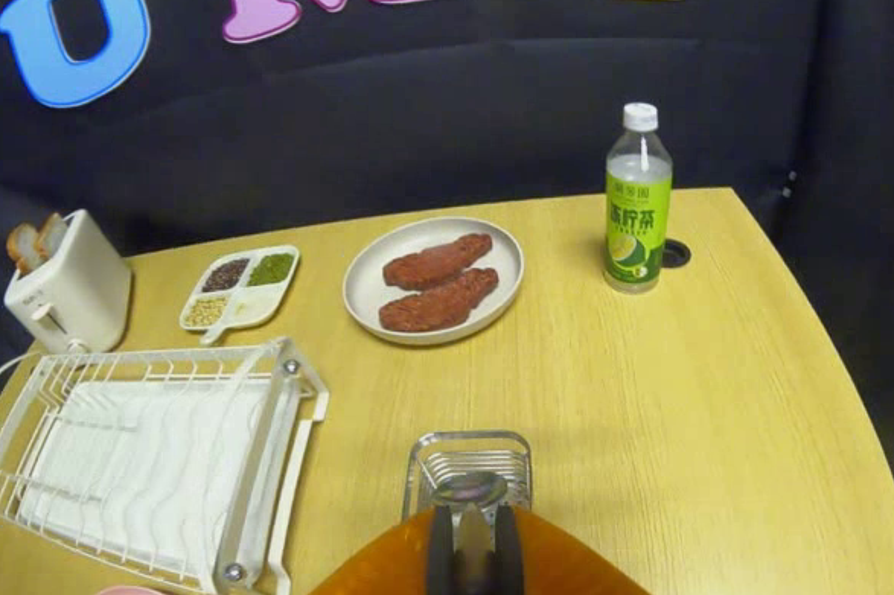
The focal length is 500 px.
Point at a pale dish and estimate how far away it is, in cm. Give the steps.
Position in the image: (366, 288)
Edge pixels: (344, 281), (521, 281)
Apparent size = 521 - 344 = 177 px
Physical size ~ 20.2 cm
Distance = focal length * physical size / apparent size = 500 * 20.2 / 177 = 57.1 cm
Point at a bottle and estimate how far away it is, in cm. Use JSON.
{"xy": [637, 198], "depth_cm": 42.1}
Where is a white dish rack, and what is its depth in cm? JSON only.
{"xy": [145, 461], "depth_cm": 39.9}
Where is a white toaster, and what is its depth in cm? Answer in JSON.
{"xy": [72, 282], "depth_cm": 47.5}
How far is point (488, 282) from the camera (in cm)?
52.1
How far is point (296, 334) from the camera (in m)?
0.529
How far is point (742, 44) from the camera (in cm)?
57.3
